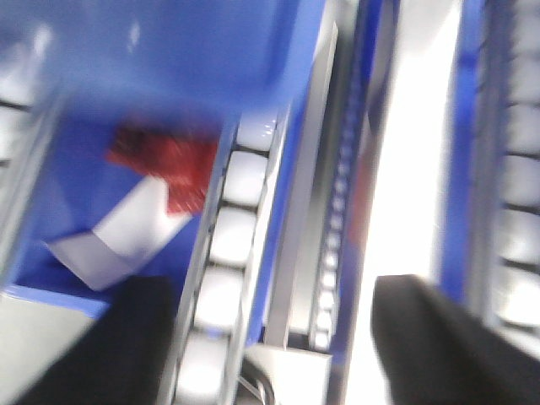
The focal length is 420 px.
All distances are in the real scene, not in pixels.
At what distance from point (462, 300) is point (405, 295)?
19.9cm

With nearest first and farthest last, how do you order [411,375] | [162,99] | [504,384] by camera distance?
[504,384] < [411,375] < [162,99]

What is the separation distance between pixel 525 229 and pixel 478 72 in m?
0.13

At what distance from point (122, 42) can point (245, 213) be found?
4.44 inches

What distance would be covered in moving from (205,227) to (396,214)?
11.5 cm

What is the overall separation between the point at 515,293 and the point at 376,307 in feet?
0.57

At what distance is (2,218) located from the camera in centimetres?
24.0

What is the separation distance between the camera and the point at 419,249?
259 mm

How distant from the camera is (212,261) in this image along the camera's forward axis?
227mm

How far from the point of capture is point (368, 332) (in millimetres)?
251

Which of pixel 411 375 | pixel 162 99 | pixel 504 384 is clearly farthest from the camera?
pixel 162 99

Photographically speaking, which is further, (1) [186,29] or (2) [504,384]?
(1) [186,29]

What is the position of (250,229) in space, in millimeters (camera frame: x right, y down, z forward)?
(-11, 23, 233)

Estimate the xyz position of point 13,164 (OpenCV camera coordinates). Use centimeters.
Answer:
(-14.8, -1.4, 24.3)

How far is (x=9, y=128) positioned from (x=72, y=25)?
0.237 ft

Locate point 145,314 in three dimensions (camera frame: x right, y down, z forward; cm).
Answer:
(-2.7, 2.8, 9.1)

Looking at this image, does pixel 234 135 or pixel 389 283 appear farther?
pixel 234 135

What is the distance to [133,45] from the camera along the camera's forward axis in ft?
0.73

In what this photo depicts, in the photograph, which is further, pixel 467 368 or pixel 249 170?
pixel 249 170

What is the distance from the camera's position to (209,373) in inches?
8.38

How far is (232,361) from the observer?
0.22 m

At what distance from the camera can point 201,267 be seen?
0.739ft

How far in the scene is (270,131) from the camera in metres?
0.25
